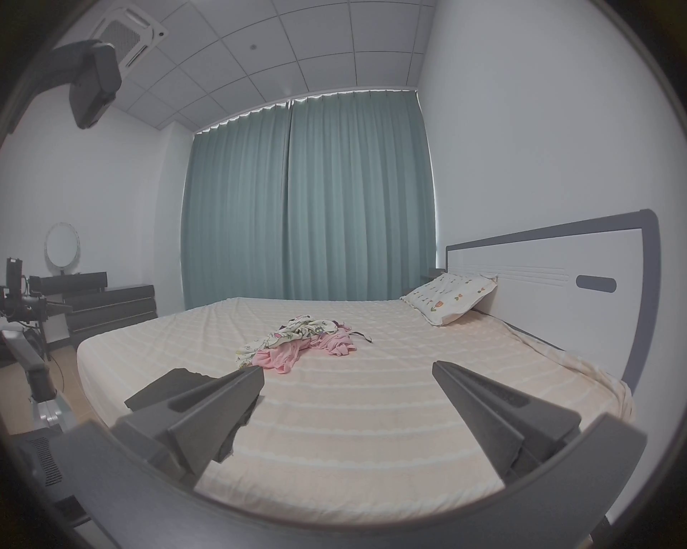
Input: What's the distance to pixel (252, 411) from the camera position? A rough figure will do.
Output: Its depth is about 34 cm.
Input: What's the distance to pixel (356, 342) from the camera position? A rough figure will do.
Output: Its depth is about 74 cm.
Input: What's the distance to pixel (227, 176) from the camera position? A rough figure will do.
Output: Its depth is about 199 cm.
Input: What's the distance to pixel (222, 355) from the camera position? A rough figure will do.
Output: Its depth is about 58 cm.
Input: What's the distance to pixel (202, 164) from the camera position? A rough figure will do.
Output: Its depth is about 203 cm.
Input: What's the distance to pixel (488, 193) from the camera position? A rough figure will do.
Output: Its depth is about 85 cm.
